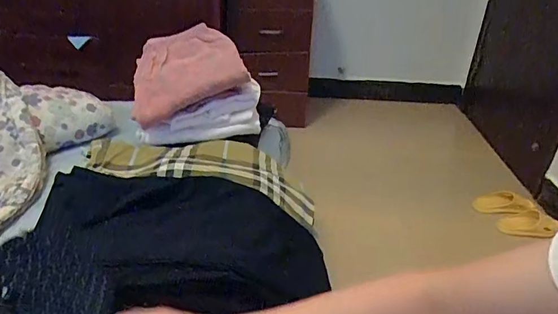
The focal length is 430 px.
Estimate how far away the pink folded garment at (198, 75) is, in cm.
92.8
